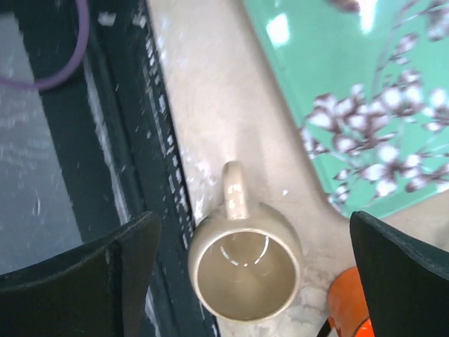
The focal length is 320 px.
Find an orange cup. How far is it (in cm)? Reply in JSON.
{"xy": [350, 320], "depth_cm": 29.1}
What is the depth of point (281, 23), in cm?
29.8
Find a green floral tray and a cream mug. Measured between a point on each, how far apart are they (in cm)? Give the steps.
Green floral tray: at (424, 82), depth: about 31.6 cm
Cream mug: at (244, 249), depth: about 34.4 cm
Gap in the image plane: about 24.6 cm
Depth gap = 34.4 - 31.6 = 2.8 cm
Total distance = sqrt(gap in the image plane^2 + depth gap^2) = sqrt(24.6^2 + 2.8^2) = 24.8 cm
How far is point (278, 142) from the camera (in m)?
0.325
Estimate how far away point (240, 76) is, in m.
0.310
